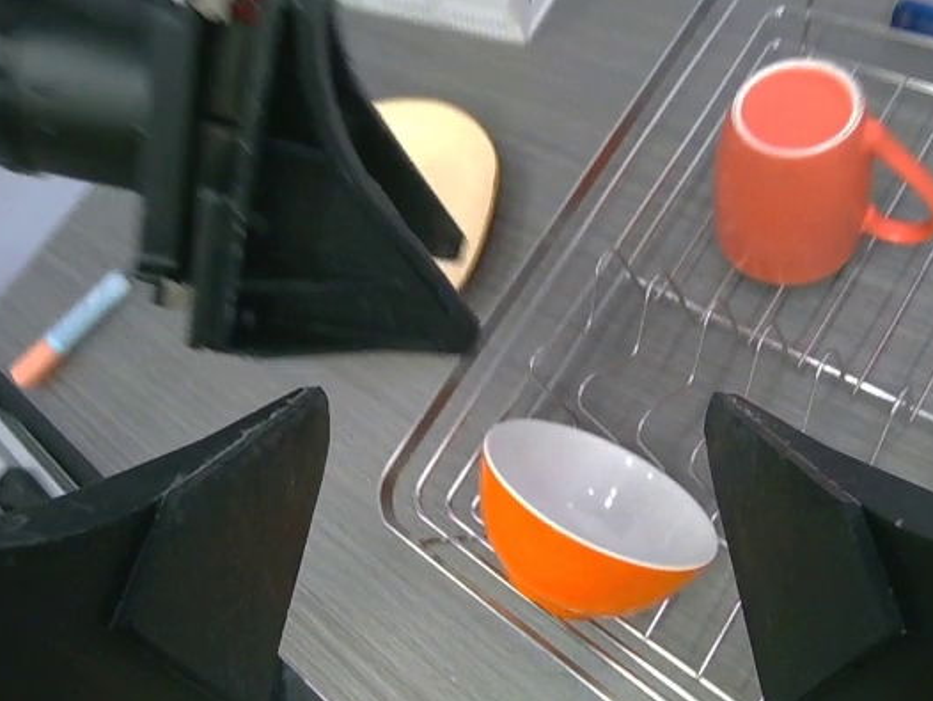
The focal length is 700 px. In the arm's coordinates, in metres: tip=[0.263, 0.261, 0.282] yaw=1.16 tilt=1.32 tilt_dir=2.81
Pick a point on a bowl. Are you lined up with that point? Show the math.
Bowl: at (580, 542)
Where the gripper would land if lowered vertically: (647, 536)
Error right in the image ≈ -0.016 m
Error up in the image ≈ -0.011 m
Image right, in the arm's axes = (cos(yaw), sin(yaw)) = (cos(1.16), sin(1.16)) = (0.399, 0.917)
Image up, in the arm's axes = (-sin(yaw), cos(yaw)) = (-0.917, 0.399)
Move = error right × image right + error up × image up = -0.016 × (0.399, 0.917) + (-0.011) × (-0.917, 0.399) = (0.004, -0.019) m
Target = tip + move = (0.263, 0.261) + (0.004, -0.019) = (0.267, 0.242) m
Length of the move = √(0.004² + (-0.019)²) = 0.019 m
Lined up (within 0.02 m)? 0.019 < 0.02, so yes
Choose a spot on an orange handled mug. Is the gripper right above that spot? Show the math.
Orange handled mug: at (800, 142)
Where the gripper would land if lowered vertically: (647, 536)
Error right in the image ≈ 0.088 m
Error up in the image ≈ 0.157 m
Image right, in the arm's axes = (cos(yaw), sin(yaw)) = (cos(1.16), sin(1.16)) = (0.399, 0.917)
Image up, in the arm's axes = (-sin(yaw), cos(yaw)) = (-0.917, 0.399)
Move = error right × image right + error up × image up = 0.088 × (0.399, 0.917) + 0.157 × (-0.917, 0.399) = (-0.109, 0.143) m
Target = tip + move = (0.263, 0.261) + (-0.109, 0.143) = (0.154, 0.404) m
Length of the move = √((-0.109)² + 0.143²) = 0.180 m
Lined up (within 0.02 m)? 0.180 ≥ 0.02, so no
